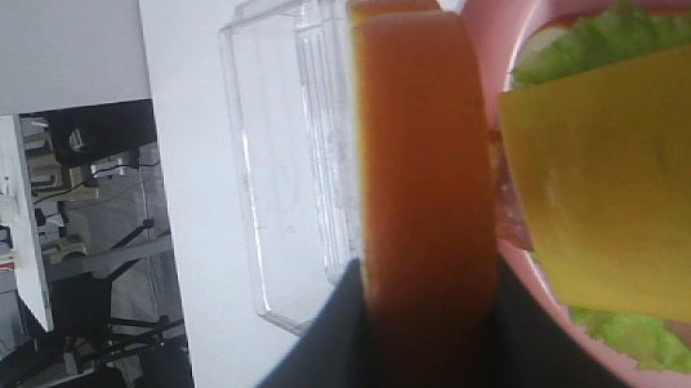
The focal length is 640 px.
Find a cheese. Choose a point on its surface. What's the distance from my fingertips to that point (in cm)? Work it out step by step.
Where the fingertips would meet: at (414, 301), depth ≈ 12.0 cm
Cheese: at (632, 154), depth ≈ 19.3 cm
Forward = object depth - fingertip depth = 19.3 - 12.0 = 7.3 cm
Right of the fingertips ≈ 6.5 cm
Down from the fingertips ≈ -2.5 cm
Straight-line distance = √(forward² + right² + down²) = √(7.3² + 6.5² + (-2.5)²) = 10.1 cm
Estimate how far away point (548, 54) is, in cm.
22.7
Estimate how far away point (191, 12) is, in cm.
56.0
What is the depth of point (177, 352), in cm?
199.0
